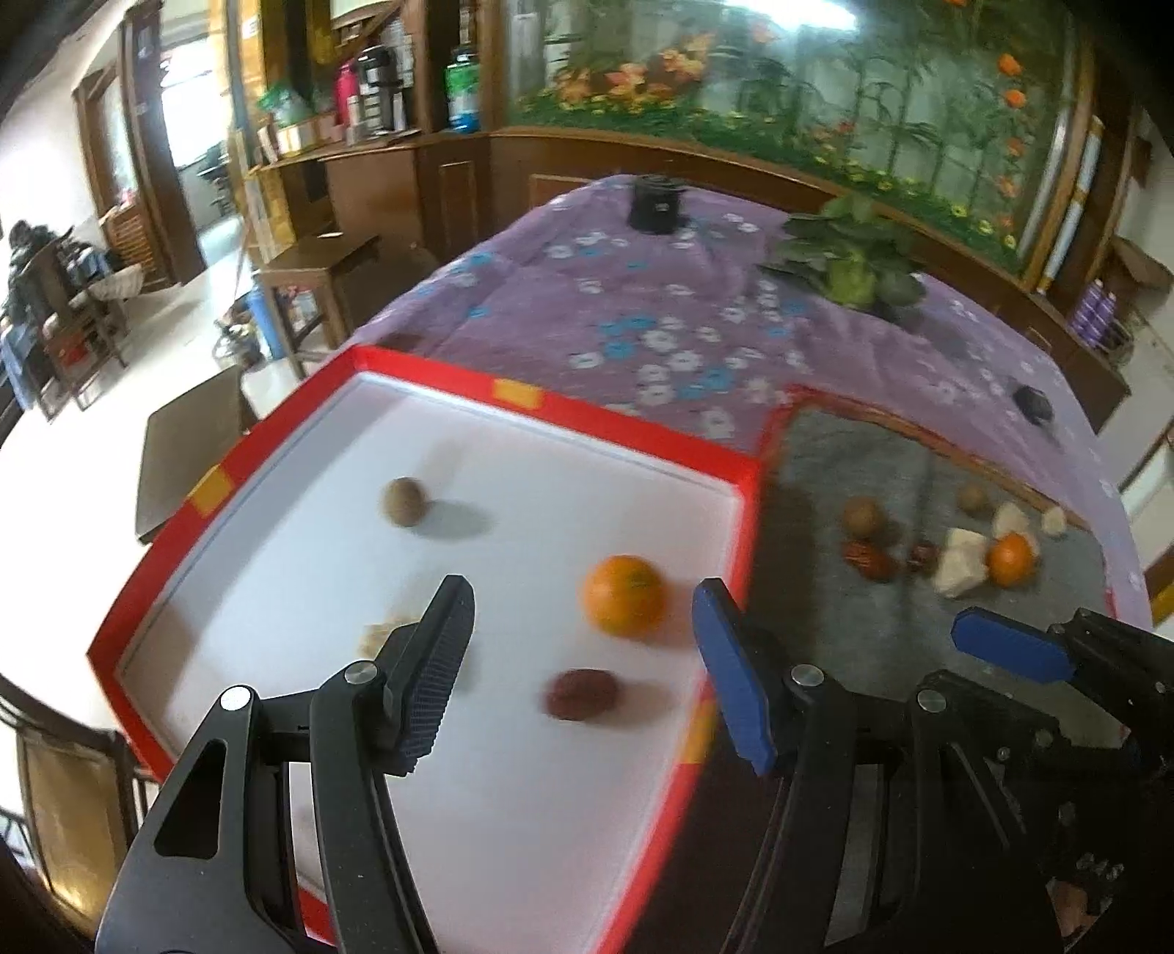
**Question:** Does the right side of the frame lie nearer to the brown round fruit at [404, 501] than the left side does?
**Answer:** no

**Question:** After rotating the image 180 degrees, does the orange at [624, 595] appear to the left of the brown round fruit at [404, 501]?
**Answer:** yes

